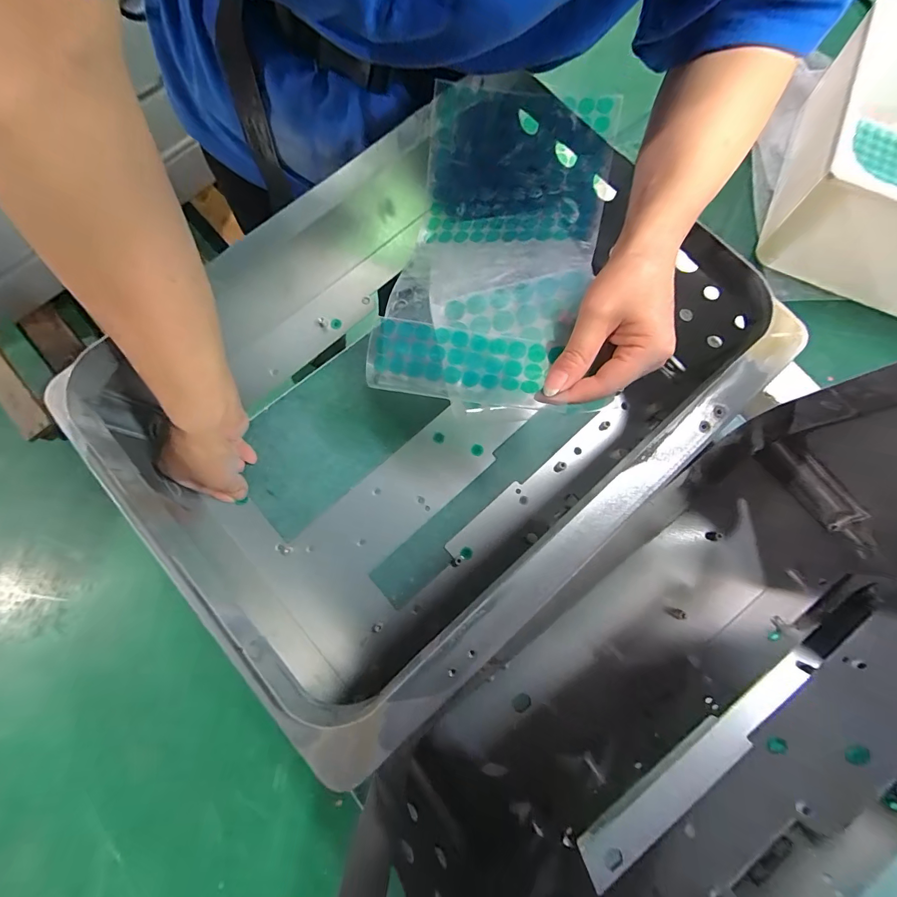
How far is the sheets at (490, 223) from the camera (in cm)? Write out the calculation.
Edges: (540, 90), (456, 401)
Actual size ≈ 23.8 cm
Size in pixels = √((540 − 456)² + (401 − 90)²) = 322 px
Focal length ≈ 390 px
Distance from the camera = focal length × actual size / size in pixels = 390 × 23.8 / 322 = 28.8 cm
